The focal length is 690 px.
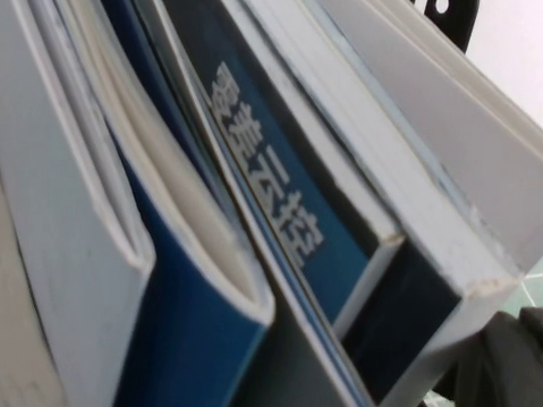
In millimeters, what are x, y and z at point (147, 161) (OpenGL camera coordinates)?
(-20, 7, -108)

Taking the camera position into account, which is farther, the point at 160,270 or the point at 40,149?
the point at 40,149

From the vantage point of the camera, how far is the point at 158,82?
0.409 feet

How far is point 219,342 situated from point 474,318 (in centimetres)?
4.2

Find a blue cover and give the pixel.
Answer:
(281, 212)

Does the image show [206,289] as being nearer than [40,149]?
Yes

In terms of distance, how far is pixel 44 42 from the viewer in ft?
0.42

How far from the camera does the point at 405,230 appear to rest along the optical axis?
11.4 centimetres

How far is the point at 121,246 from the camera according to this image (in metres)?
0.10

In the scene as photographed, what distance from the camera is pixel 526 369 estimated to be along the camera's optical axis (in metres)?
0.09

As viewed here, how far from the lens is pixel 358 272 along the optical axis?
0.12 meters

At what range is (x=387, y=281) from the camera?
0.12 meters

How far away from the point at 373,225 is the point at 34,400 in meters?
0.07

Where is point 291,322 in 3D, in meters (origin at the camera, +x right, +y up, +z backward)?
(0.003, -0.017, -0.098)

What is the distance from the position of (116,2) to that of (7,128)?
1.44 inches

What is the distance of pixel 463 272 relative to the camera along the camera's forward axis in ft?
0.36

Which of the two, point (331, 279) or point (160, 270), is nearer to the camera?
point (160, 270)

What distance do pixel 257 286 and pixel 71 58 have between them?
0.06 metres
